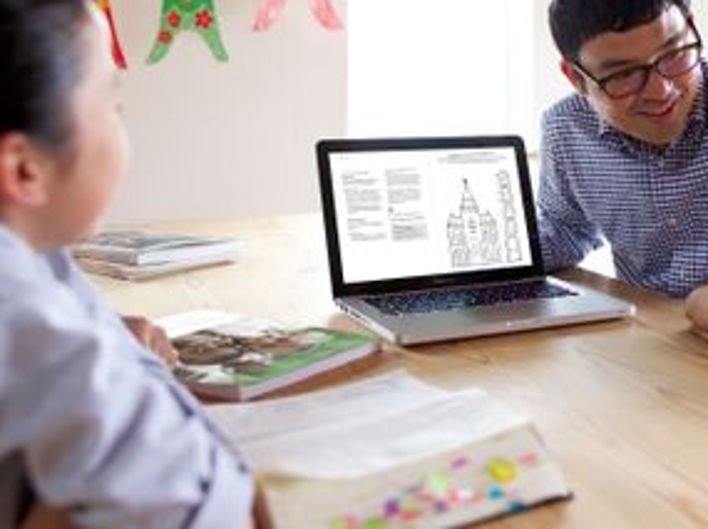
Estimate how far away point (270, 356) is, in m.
1.131
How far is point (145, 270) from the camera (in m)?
1.721
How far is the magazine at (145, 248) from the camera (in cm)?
181.0
